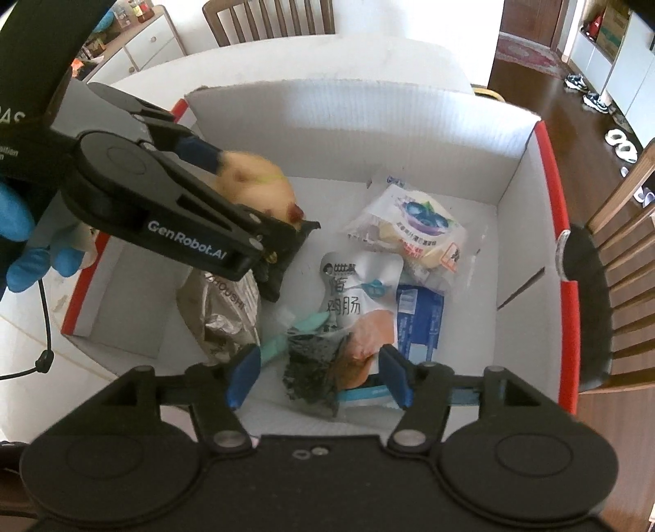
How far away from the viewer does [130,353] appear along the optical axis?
195mm

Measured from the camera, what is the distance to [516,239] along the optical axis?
0.184 meters

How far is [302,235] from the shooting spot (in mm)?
228

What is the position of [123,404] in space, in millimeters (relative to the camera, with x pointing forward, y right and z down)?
(66, -55, 35)

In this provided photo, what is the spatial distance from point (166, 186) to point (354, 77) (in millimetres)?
353

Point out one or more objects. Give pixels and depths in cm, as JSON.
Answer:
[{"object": "blueberry-printed wrapper", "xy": [409, 229], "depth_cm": 19.0}, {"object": "blue packet", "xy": [421, 323], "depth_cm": 20.0}, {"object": "teal strip", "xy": [310, 323], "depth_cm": 21.6}, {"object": "white sausage pouch", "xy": [356, 295], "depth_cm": 20.5}, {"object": "crinkled silver packet", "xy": [229, 311], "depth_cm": 18.9}]

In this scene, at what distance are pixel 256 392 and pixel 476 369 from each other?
6.47 inches

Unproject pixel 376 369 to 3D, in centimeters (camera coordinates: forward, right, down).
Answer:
(18.7, 3.5, 5.8)

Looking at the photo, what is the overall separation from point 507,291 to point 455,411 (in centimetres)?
9.4

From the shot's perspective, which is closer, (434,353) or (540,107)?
(434,353)

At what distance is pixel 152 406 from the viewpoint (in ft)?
0.208

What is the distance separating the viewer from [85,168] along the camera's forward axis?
67 mm

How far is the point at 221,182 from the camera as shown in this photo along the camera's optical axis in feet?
0.604

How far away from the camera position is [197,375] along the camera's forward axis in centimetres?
8.8

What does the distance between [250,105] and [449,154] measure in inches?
6.28

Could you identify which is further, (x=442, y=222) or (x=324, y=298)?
(x=324, y=298)

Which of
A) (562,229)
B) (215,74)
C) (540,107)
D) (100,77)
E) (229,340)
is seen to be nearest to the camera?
(562,229)

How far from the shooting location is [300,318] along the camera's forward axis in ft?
0.750
